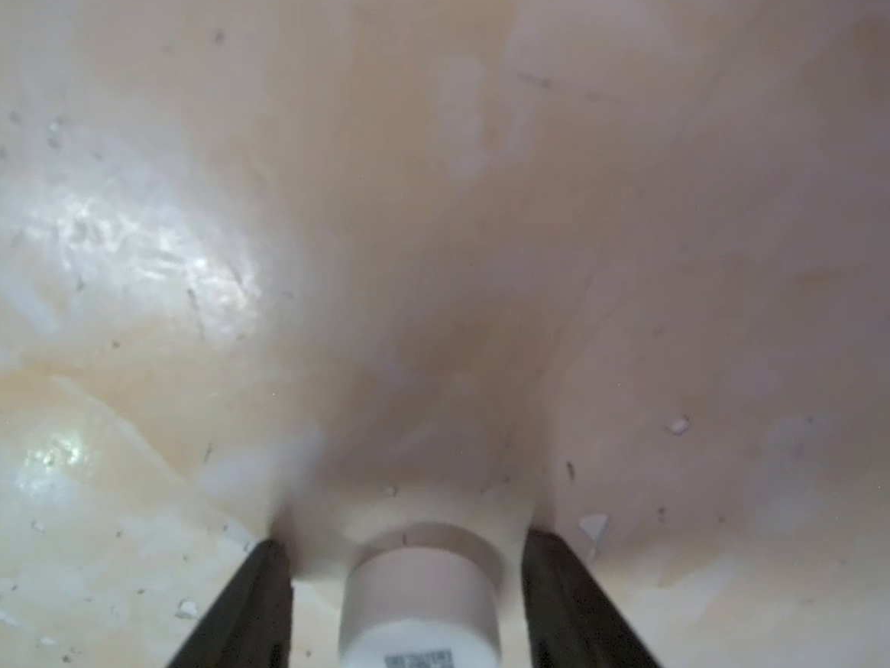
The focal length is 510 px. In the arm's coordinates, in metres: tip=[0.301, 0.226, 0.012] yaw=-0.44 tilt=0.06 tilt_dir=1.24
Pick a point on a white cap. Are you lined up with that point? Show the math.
White cap: pixel (419, 626)
Going straight down, the gripper lands at: (410, 566)
Offset right in the image ~ 0.001 m
Offset up in the image ~ 0.003 m
Image right, in the arm's axes = (cos(yaw), sin(yaw)) = (cos(-0.44), sin(-0.44)) = (0.905, -0.426)
Image up, in the arm's axes = (-sin(yaw), cos(yaw)) = (0.426, 0.905)
Move = offset right * image right + offset up * image up = 0.001 * (0.905, -0.426) + 0.003 * (0.426, 0.905) = (0.002, 0.002) m
Goal = tip + move = (0.301, 0.226) + (0.002, 0.002) = (0.303, 0.228) m
Distance to move = sqrt(0.002**2 + 0.002**2) = 0.003 m
Lined up (within 0.02 m)? 0.003 < 0.02, so yes
